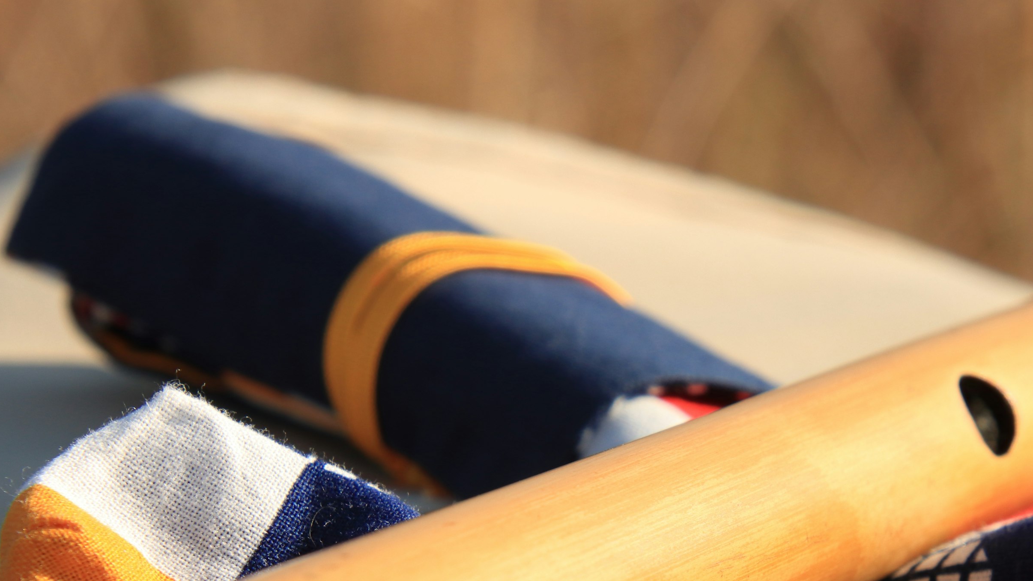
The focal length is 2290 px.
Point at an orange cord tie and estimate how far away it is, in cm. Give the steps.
Position in the image: (388, 305)
Edges: (329, 394), (513, 239)
Apparent size = √((513 − 329)² + (394 − 239)²) = 241 px
True size ≈ 4.9 cm
Distance = focal length × true size / apparent size = 2290 × 4.9 / 241 = 46.6 cm
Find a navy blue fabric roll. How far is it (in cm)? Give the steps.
Position in the image: (285, 266)
Edges: (34, 180), (758, 390)
Apparent size = √((758 − 34)² + (390 − 180)²) = 754 px
True size ≈ 15.8 cm
Distance = focal length × true size / apparent size = 2290 × 15.8 / 754 = 48.0 cm
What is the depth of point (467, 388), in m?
0.445
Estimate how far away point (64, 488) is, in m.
0.363
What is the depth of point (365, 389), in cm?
46.2
